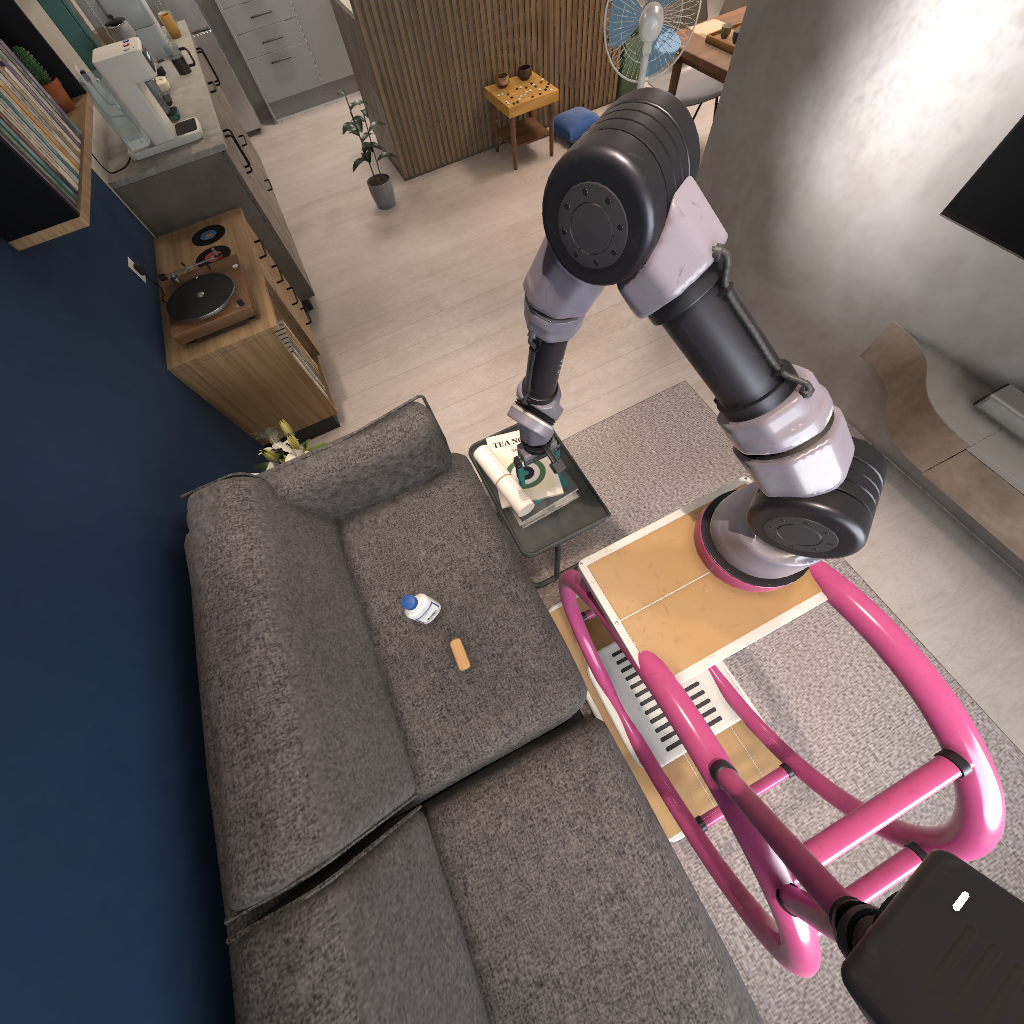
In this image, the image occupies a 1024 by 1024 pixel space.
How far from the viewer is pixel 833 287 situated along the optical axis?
65.03 inches

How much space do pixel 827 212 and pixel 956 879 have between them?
7.405 ft

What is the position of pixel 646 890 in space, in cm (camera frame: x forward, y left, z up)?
(90.4, -32.9, -92.6)

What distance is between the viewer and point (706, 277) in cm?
33.2

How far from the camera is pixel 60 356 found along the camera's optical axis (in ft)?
3.495

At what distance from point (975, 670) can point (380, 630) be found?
219.8 cm

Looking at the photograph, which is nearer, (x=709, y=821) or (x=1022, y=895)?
(x=709, y=821)

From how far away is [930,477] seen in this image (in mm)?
1419

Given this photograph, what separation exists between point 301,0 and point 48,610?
18.381 ft

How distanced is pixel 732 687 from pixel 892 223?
1.808 metres

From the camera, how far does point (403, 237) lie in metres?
2.864

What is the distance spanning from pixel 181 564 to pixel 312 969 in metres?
1.037

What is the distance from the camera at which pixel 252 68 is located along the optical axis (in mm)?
3549

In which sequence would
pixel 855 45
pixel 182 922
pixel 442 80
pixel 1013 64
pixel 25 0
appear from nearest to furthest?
pixel 182 922 → pixel 1013 64 → pixel 855 45 → pixel 25 0 → pixel 442 80

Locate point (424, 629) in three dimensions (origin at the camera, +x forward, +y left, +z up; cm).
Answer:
(120.6, 28.5, -38.3)

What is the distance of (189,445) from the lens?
1.431 metres

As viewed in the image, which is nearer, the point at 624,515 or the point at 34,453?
the point at 34,453

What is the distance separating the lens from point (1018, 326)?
1.224 meters

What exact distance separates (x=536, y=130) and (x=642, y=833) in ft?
14.727

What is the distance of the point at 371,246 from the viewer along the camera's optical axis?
2.856 metres

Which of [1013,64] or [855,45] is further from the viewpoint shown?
[855,45]

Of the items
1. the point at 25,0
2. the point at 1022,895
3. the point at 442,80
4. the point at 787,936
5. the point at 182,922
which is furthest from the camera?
the point at 442,80

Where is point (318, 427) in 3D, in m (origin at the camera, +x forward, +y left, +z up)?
(2.100, 1.099, 0.480)
